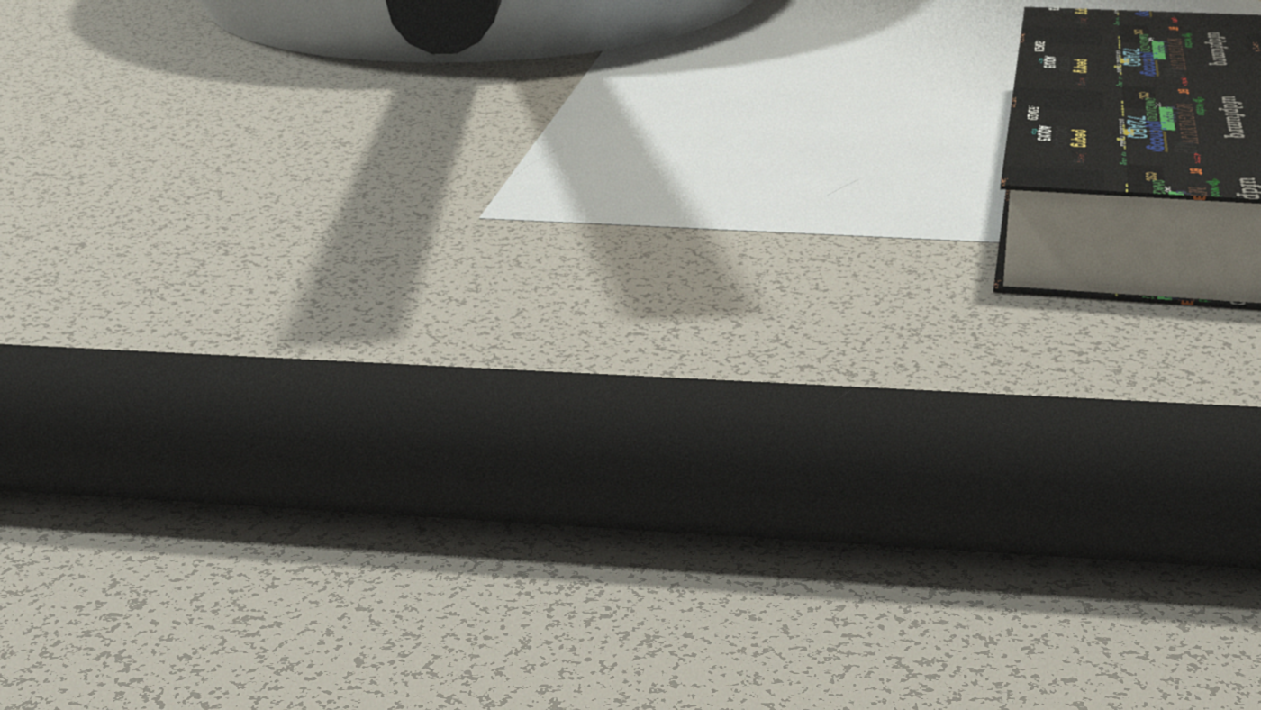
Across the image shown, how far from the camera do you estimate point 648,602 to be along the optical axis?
0.902ft

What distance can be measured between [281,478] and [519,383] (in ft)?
0.135

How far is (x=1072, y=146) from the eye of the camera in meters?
0.392

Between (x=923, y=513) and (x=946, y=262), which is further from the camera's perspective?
(x=946, y=262)

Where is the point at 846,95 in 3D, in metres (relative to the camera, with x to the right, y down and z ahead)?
(0.061, -0.073, 0.512)

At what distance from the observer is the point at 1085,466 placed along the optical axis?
10.57 inches

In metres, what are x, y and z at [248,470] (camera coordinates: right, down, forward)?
(-0.061, 0.018, 0.289)

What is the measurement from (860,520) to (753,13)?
349 millimetres

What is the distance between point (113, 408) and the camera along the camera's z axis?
29.2cm

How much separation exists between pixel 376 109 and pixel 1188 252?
0.777 ft

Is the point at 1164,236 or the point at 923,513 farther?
the point at 1164,236

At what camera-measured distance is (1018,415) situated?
0.274 metres

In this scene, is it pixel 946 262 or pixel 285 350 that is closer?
pixel 285 350

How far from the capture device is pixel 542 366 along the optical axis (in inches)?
13.88

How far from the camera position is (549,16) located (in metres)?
0.541

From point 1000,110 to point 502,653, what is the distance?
0.283 meters

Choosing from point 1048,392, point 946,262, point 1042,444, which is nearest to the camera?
point 1042,444

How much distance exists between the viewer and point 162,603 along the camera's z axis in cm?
27.8

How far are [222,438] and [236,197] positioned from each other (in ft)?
0.550

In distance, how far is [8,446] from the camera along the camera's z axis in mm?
295

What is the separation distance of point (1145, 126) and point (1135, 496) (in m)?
0.159

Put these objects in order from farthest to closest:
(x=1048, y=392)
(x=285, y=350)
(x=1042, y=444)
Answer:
(x=285, y=350) → (x=1048, y=392) → (x=1042, y=444)

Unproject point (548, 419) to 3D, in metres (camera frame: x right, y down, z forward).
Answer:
(-0.013, 0.010, 0.282)
